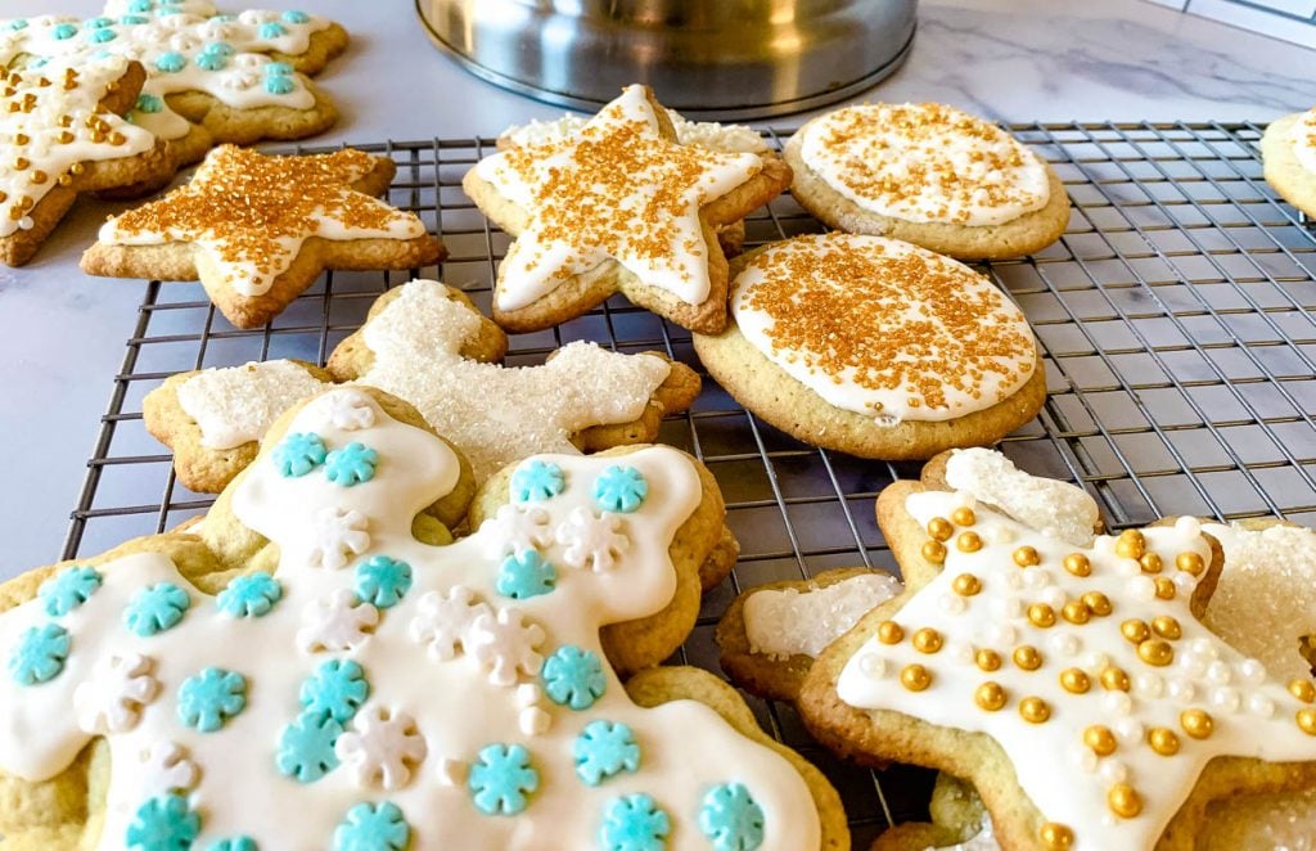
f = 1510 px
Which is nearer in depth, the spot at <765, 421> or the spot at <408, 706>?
The spot at <408, 706>.

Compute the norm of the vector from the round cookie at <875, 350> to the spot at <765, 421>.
Approximately 23 mm.

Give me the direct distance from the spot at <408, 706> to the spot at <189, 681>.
Approximately 29 mm.

